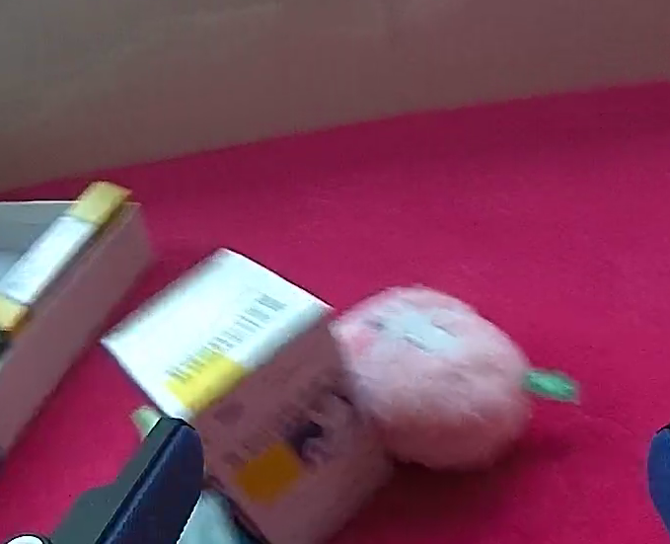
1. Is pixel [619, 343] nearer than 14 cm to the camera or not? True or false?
False
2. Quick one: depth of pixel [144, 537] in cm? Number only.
8.8
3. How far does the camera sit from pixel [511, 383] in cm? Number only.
17.8
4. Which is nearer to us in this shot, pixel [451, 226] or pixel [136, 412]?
pixel [136, 412]
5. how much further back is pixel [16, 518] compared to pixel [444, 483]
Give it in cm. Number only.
3.1
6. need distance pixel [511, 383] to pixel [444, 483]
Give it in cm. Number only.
4.4
